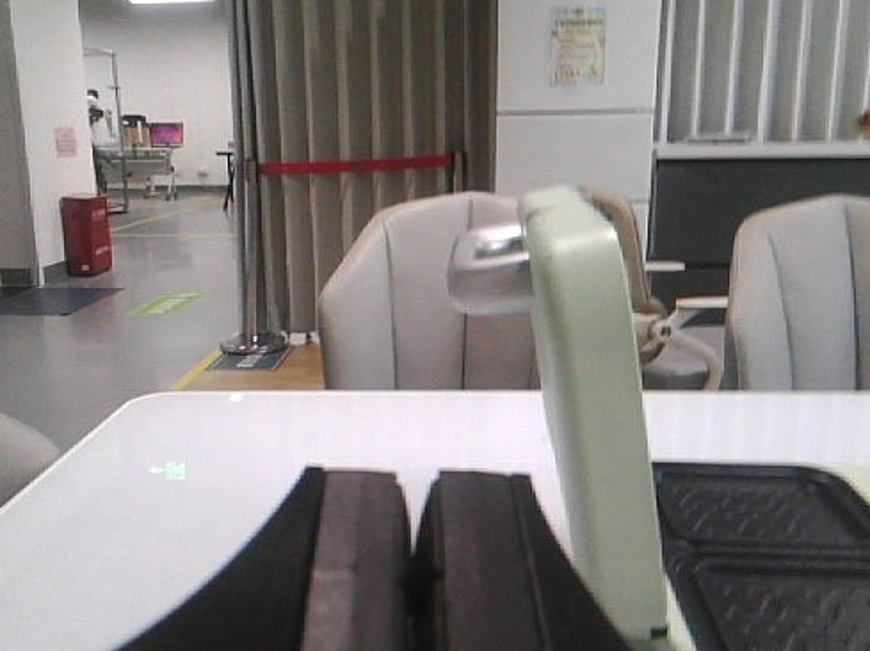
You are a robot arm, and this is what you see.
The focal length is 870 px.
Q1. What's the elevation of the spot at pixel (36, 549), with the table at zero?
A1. 0.0 inches

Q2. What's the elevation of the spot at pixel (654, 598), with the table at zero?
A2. 4.2 inches

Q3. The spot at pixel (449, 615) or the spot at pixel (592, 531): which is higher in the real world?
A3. the spot at pixel (449, 615)

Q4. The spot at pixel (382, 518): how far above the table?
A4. 9.4 inches

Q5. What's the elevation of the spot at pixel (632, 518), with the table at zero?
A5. 5.5 inches

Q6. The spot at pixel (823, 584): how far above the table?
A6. 2.2 inches

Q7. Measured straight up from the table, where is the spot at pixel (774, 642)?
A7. 2.3 inches

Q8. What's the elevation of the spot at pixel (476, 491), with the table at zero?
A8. 9.5 inches

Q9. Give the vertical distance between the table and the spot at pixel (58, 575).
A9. 0.0 inches

